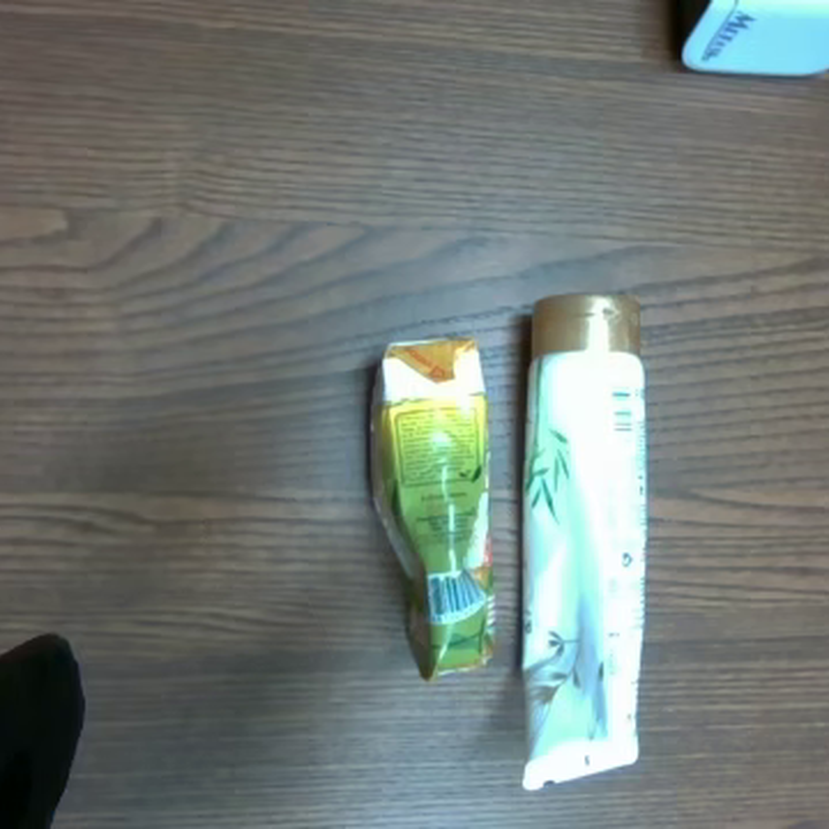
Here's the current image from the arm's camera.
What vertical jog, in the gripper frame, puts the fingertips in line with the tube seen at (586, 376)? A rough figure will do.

Shift 5 centimeters down.

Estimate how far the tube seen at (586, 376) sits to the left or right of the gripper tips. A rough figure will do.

My estimate is 5 centimeters right.

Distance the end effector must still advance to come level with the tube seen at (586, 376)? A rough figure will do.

About 21 centimeters along the axis.

